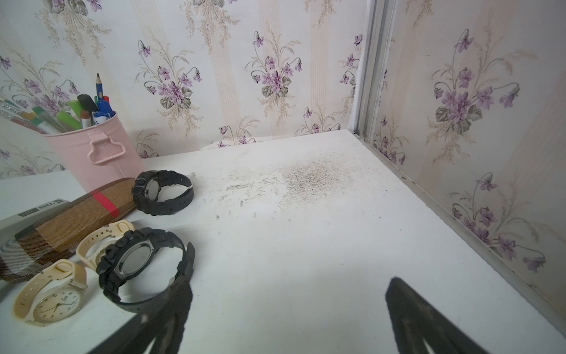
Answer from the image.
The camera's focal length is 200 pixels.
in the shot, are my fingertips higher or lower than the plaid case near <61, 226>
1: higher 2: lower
2

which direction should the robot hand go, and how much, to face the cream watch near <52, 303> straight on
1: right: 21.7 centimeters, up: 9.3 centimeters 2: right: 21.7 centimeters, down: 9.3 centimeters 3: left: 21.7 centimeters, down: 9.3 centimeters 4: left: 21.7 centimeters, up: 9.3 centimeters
3

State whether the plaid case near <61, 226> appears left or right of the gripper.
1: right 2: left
2

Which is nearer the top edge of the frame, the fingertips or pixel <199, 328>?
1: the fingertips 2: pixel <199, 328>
1

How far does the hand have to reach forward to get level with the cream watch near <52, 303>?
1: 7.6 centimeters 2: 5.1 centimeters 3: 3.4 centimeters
2

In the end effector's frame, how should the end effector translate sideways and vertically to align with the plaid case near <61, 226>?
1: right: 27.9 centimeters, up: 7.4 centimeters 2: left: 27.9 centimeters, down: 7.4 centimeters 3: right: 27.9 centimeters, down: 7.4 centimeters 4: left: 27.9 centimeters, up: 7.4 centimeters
2

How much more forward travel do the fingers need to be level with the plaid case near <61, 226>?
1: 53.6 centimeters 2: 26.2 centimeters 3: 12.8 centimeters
3

